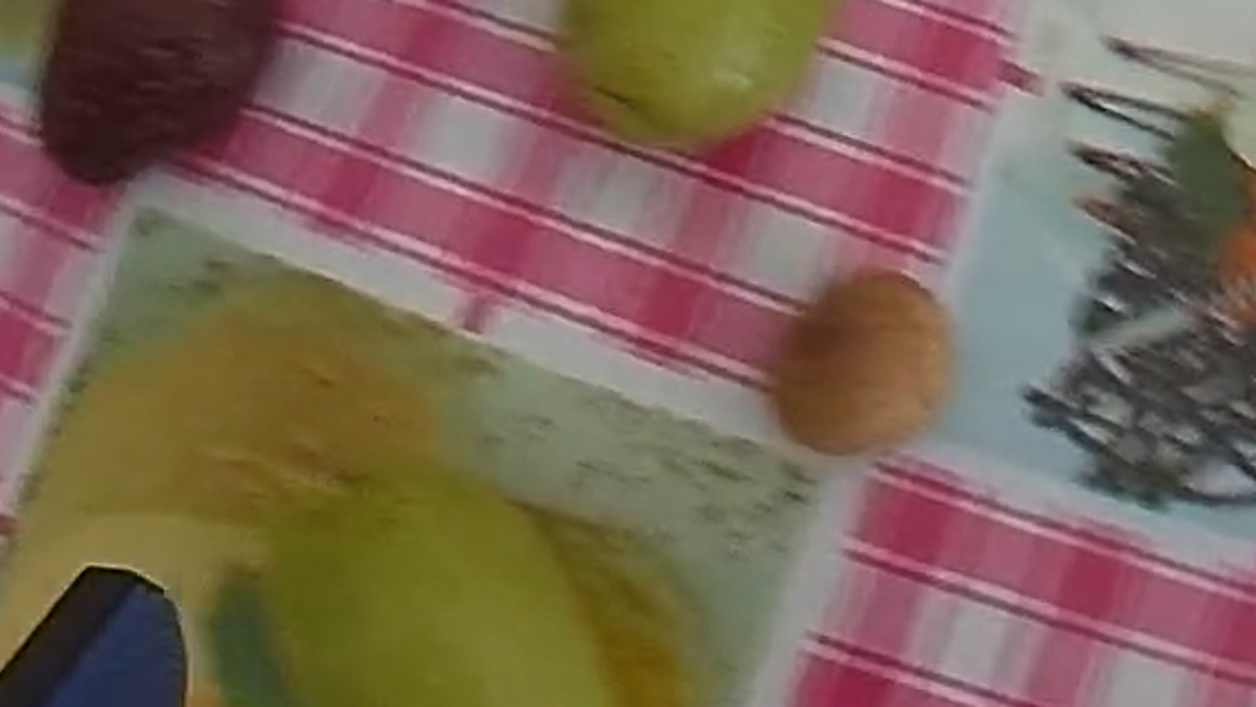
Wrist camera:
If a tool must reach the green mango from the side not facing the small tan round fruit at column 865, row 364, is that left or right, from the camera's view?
left
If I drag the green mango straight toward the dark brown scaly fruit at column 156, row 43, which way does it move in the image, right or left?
left
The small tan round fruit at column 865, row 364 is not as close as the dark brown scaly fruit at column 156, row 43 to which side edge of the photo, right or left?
left
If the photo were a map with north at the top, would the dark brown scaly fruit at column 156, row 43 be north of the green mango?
yes
